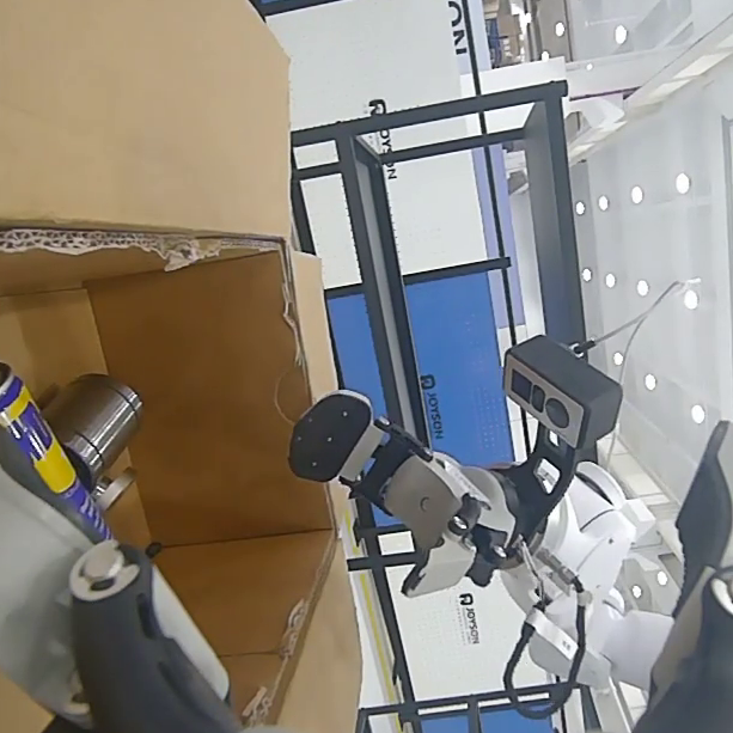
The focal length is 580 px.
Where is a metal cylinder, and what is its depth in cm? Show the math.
Location: (95, 414)
Endpoints: (54, 397), (123, 447)
Size in the image = √((123 - 54)² + (447 - 397)²) = 85 px
True size ≈ 5.1 cm
Depth = focal length · true size / size in the image = 580 · 5.1 / 85 = 34.8 cm
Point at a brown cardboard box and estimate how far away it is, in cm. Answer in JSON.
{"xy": [105, 85], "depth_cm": 17.2}
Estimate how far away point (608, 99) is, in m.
5.753
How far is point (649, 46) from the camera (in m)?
5.443
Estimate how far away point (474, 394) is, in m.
3.310
